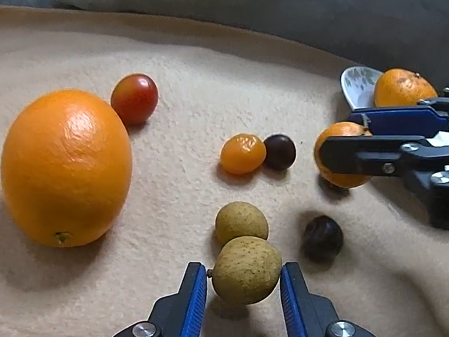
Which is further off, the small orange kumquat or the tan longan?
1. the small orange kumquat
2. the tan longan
1
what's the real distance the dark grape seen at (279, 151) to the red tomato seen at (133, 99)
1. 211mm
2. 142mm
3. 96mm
3
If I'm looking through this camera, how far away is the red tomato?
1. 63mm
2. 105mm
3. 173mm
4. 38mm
3
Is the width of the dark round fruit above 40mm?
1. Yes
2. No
2
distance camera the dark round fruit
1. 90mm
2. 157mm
2
